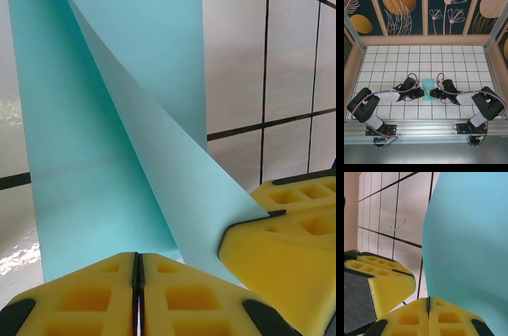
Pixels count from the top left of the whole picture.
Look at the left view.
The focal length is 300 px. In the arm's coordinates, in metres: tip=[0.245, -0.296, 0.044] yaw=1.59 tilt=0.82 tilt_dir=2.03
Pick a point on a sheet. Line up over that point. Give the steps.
Sheet: pixel (83, 162)
Where the gripper would land: (75, 234)
Offset right in the image ≈ 0.005 m
Offset up in the image ≈ 0.028 m
Image right, in the arm's axes = (cos(yaw), sin(yaw)) = (cos(1.59), sin(1.59)) = (-0.019, 1.000)
Image up, in the arm's axes = (-sin(yaw), cos(yaw)) = (-1.000, -0.019)
Move = offset right * image right + offset up * image up = 0.005 * (-0.019, 1.000) + 0.028 * (-1.000, -0.019) = (-0.028, 0.004) m
New position = tip + move = (0.245, -0.296) + (-0.028, 0.004) = (0.217, -0.292) m
Length of the move = sqrt((-0.028)^2 + 0.004^2) = 0.028 m
Lined up before moving (within 0.02 m)? 0.028 >= 0.02, so no
